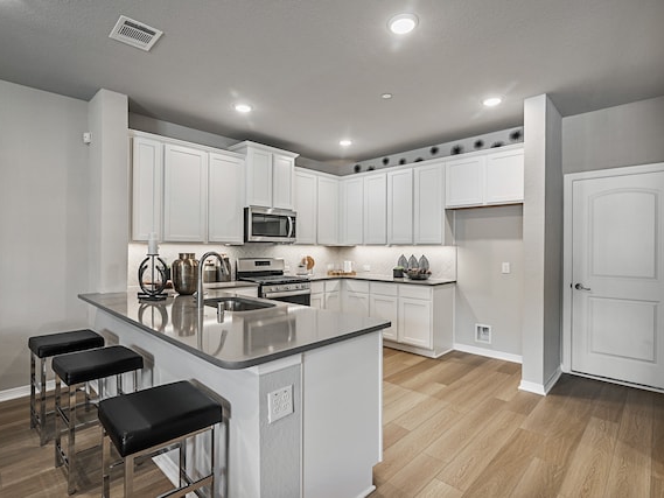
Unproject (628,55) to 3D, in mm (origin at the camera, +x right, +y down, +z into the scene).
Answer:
(2109, -1381, 2675)

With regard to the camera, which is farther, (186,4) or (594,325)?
(594,325)

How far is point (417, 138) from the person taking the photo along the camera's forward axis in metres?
4.64

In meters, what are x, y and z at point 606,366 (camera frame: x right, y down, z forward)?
(2.71, 1.17, 3.71)

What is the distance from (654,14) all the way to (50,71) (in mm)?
4181

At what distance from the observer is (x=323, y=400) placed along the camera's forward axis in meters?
1.72

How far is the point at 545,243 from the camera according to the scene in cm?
341

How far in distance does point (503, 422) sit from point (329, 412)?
1789mm

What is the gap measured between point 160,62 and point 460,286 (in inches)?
160

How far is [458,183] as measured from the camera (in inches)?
175

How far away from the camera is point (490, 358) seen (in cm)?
443

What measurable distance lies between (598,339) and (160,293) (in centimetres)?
415

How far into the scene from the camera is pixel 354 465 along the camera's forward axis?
190cm

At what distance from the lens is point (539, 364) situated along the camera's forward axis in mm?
3397

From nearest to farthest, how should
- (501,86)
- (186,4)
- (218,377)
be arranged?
(218,377) → (186,4) → (501,86)

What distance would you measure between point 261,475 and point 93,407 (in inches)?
88.5

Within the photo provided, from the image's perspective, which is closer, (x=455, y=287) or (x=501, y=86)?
(x=501, y=86)

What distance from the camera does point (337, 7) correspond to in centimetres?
210

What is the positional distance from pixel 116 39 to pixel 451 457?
351 cm

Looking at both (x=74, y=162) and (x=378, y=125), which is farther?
(x=378, y=125)

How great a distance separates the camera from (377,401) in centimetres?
204

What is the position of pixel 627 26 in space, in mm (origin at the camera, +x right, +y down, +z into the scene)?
(1825, -1380, 2324)

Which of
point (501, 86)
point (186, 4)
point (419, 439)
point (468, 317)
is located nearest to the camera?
point (186, 4)
